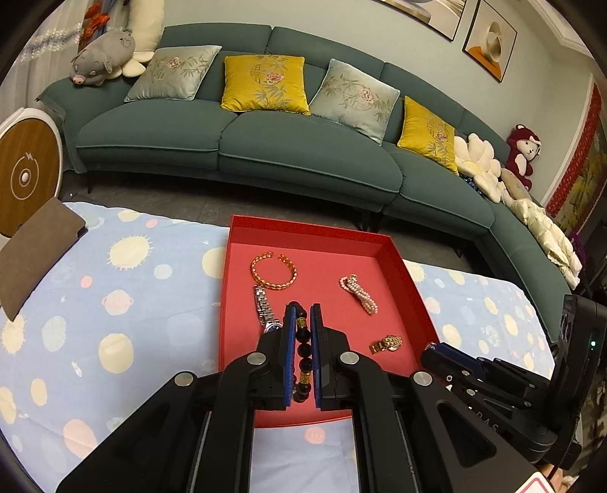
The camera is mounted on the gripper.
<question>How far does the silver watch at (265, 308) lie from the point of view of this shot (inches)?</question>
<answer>Approximately 9.9 inches.</answer>
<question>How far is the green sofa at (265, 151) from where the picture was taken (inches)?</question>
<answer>Roughly 28.6 inches from the viewpoint.</answer>
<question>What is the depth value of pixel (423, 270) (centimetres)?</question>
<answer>Estimated at 39.7 centimetres.</answer>
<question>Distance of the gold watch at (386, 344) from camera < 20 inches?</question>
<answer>yes</answer>
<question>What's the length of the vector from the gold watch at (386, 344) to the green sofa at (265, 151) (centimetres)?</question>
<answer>I get 69.1 centimetres.</answer>
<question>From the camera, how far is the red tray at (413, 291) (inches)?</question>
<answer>Estimated at 11.3 inches.</answer>
